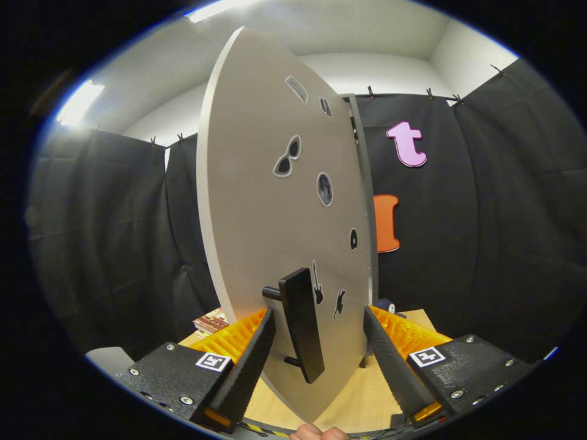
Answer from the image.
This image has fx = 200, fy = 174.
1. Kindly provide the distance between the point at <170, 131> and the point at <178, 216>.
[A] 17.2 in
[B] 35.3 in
B
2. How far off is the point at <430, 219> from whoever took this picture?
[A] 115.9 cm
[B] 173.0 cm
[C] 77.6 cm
C
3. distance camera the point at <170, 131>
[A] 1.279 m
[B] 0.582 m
A
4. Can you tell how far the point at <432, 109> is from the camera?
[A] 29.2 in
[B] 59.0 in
A
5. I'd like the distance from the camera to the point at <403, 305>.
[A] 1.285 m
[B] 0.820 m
B
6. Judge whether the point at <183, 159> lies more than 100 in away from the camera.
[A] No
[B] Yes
A
